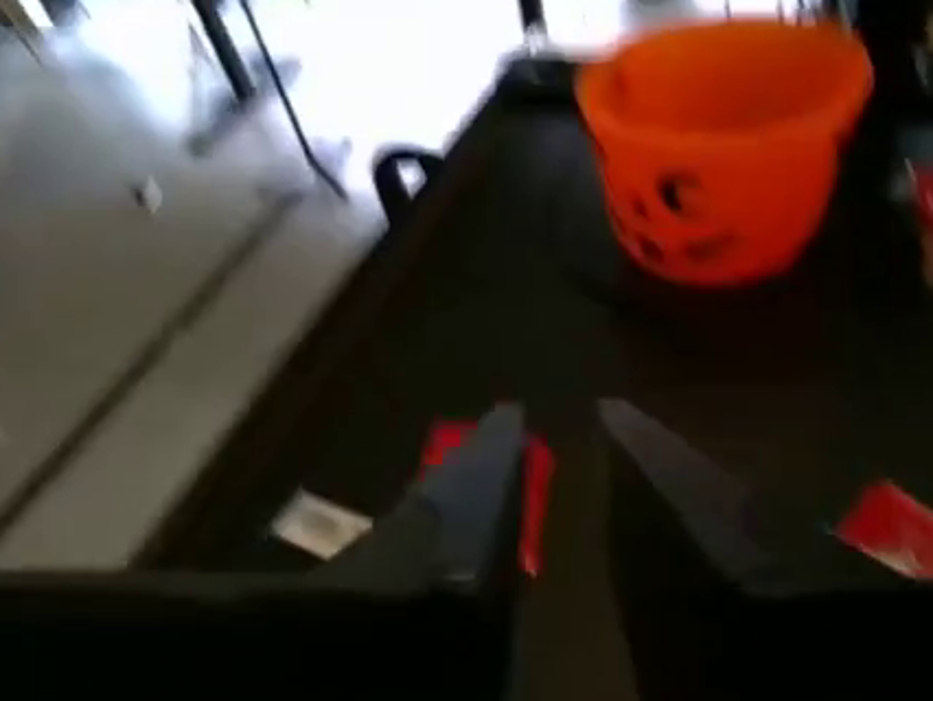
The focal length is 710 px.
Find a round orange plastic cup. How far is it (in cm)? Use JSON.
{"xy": [723, 104], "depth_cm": 53.7}
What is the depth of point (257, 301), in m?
2.056
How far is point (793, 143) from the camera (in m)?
0.396
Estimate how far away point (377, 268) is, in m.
0.588
